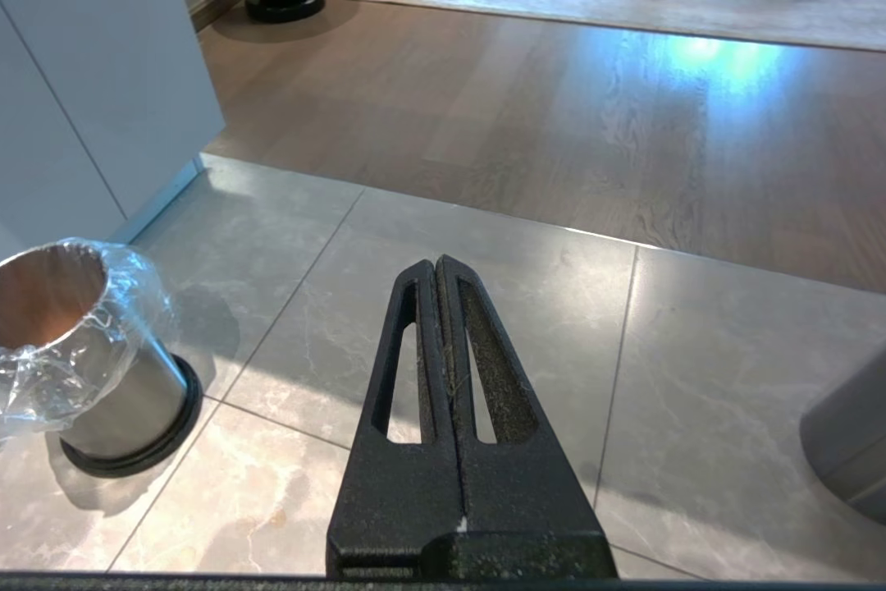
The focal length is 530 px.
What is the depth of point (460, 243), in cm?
99.0
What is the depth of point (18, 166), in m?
0.75
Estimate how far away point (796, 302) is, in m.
0.86
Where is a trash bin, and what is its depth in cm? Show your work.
Location: (126, 400)
Edges: (30, 250), (122, 474)
Size in pixels = sqrt((122 - 30)^2 + (474 - 250)^2) = 242 px
Actual size ≈ 33.0 cm
Distance from the camera = focal length * actual size / size in pixels = 530 * 33.0 / 242 = 72.3 cm
